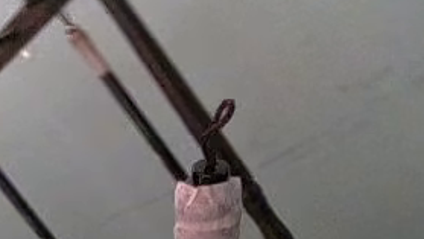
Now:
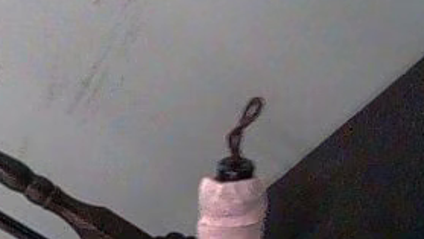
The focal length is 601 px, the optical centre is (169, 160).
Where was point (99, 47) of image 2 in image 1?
[322, 126]
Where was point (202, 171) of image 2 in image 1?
out of view
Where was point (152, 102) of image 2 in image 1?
[345, 189]
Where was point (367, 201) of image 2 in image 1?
out of view
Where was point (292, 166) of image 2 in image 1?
out of view
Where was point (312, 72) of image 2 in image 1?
out of view
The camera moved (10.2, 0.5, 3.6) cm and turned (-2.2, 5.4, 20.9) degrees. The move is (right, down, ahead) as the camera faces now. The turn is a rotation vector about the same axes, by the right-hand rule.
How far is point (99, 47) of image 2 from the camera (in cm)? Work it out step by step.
In image 1: (322, 126)
Lens distortion: small
Corrected for the turn = (322, 126) rotated by (2.2, -5.4, -20.9) degrees = (239, 62)
Shift in x = 239 - 99 = 140 px
Pixels from centre = 239 - 169 = 70 px
Depth = (focal length * move right - pixels from centre * move ahead) / shift = (601 * 10.2 - 70 * 3.6) / 140 = (6130.2 - 252) / 140 = 5878.2 / 140 = 42.0 cm
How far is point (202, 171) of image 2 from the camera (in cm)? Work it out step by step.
In image 1: out of view, so can't triangulate
Depth ~ 47.6 cm
